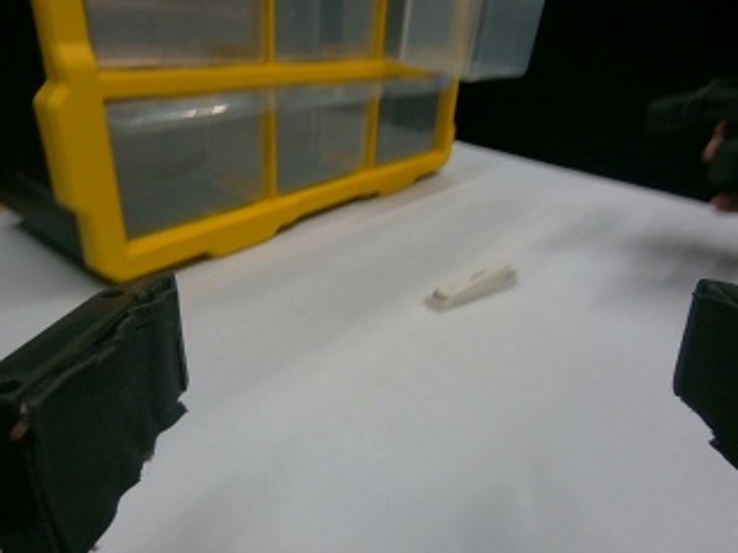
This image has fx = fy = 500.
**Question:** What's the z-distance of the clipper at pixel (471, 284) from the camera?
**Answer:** 0.317 m

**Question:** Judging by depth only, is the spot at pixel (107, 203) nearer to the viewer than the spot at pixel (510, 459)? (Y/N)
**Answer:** N

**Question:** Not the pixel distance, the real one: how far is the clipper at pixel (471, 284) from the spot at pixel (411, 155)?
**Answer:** 0.240 m

